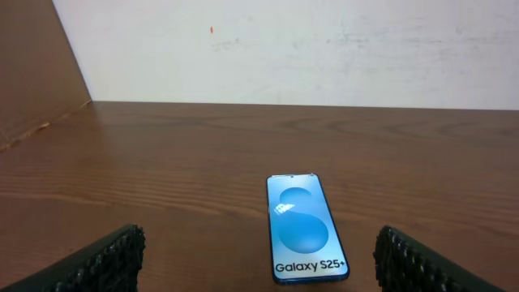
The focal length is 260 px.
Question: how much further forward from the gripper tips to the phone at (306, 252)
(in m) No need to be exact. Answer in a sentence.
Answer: Measured along the approach axis, the fingertips are short of the phone at (306, 252) by 0.12m.

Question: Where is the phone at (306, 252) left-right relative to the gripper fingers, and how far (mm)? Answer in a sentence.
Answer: Compared with the fingertips, the phone at (306, 252) sits off to the side by 47mm right.

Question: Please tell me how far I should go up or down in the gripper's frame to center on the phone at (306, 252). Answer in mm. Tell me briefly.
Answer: It's 144mm down.

